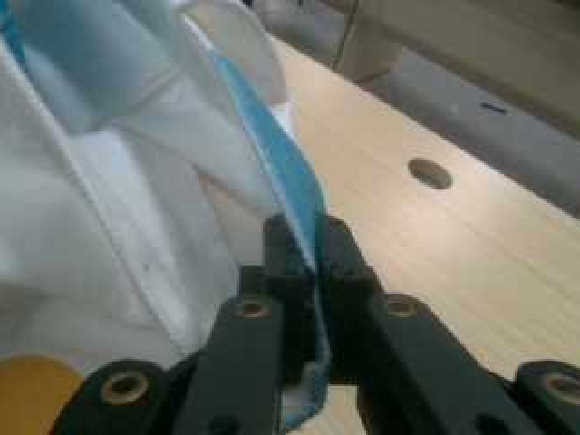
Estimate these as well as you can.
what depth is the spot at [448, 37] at That's 1.48 m.
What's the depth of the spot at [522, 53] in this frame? 1.35 m.
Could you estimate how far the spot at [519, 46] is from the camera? 1.35 m from the camera.
